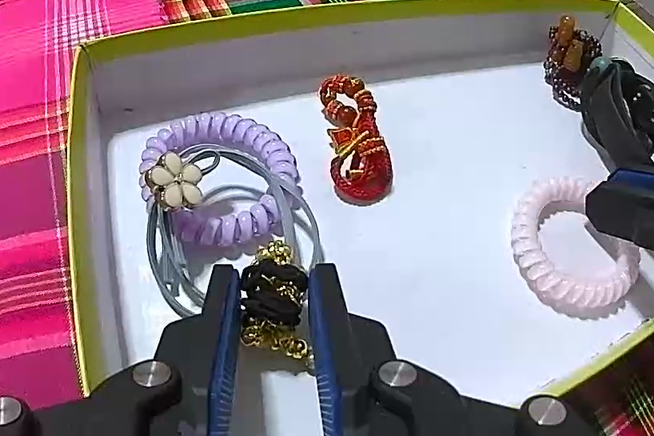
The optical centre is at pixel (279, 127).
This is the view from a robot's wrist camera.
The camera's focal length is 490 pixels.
### Roughly where is the red bead charm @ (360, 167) relative to the camera, in inches? Use x right, y down, z forward for the axes and give x, y, z.
(1.1, 0.2, 6.3)

